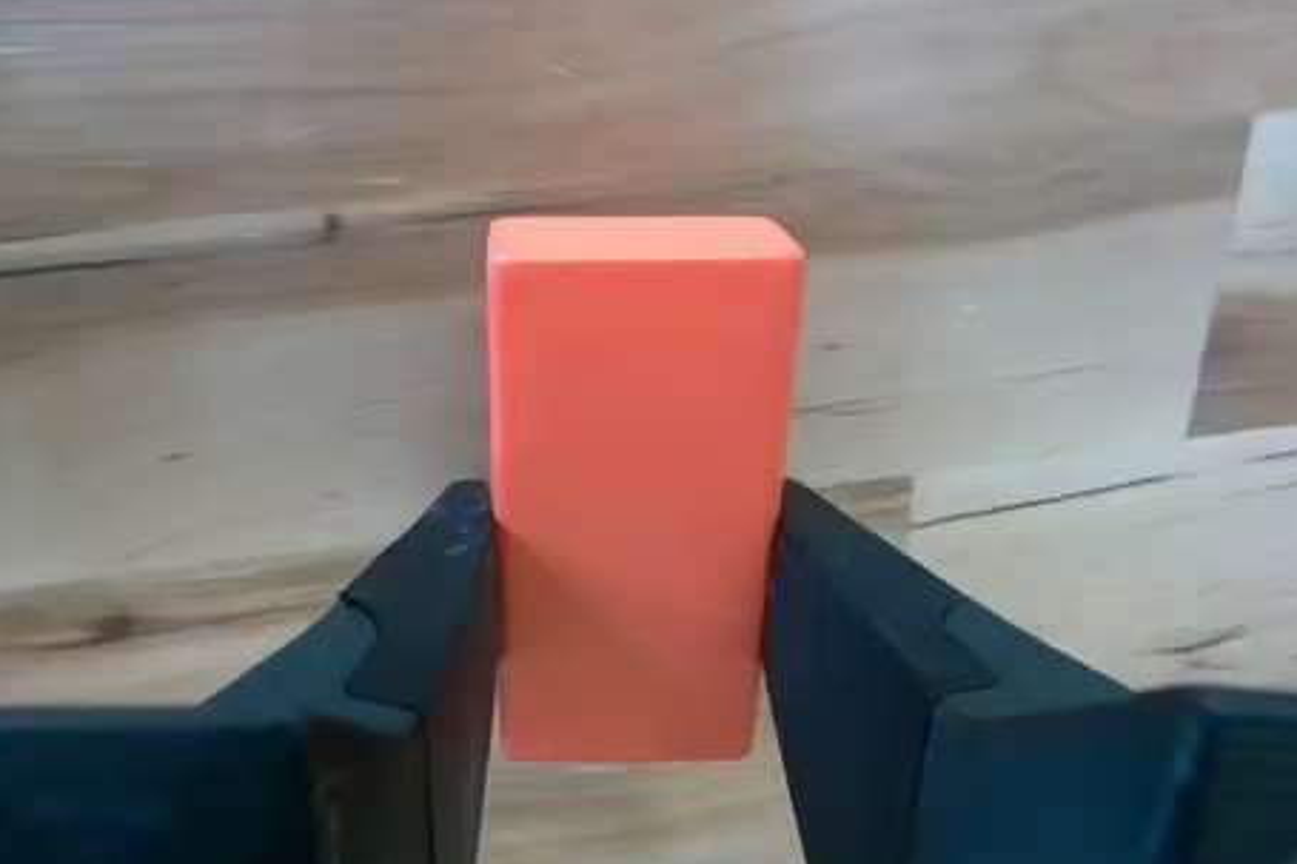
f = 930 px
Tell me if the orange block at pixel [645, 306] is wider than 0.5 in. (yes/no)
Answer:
yes
